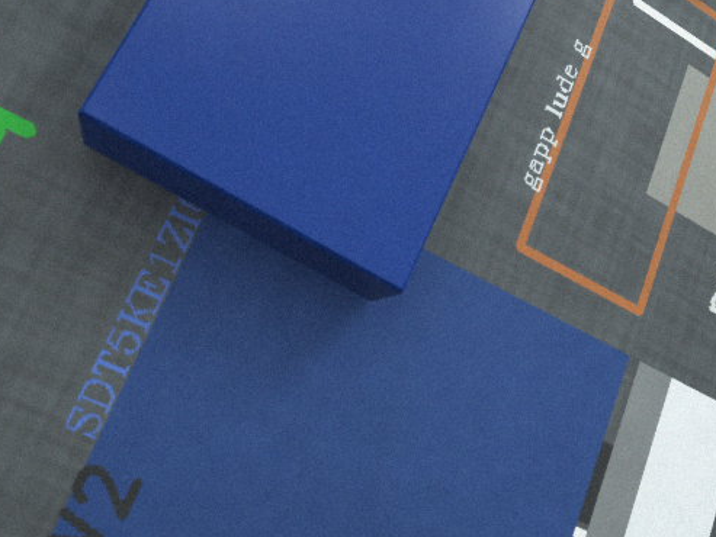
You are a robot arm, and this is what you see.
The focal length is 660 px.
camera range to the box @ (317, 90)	15.3 cm
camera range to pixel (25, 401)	14.4 cm
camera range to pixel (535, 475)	18.4 cm
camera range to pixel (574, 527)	18.6 cm
